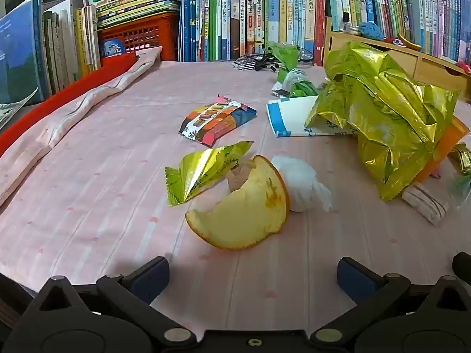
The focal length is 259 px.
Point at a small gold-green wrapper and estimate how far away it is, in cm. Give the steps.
Pixel: (205, 170)
Endpoints: (166, 190), (249, 141)
Size in the image = sqrt((249 - 166)^2 + (190 - 141)^2) = 96 px
Real size: about 7.6 cm
Depth = focal length * real size / size in the image = 259 * 7.6 / 96 = 20.5 cm
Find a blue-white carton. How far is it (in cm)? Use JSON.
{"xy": [292, 117], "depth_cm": 27.7}
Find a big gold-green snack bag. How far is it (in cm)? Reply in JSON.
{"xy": [381, 117], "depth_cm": 19.4}
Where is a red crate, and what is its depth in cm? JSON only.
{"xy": [143, 36], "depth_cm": 50.5}
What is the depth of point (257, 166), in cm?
16.2
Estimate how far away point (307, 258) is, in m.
0.158
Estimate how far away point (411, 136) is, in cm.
19.2
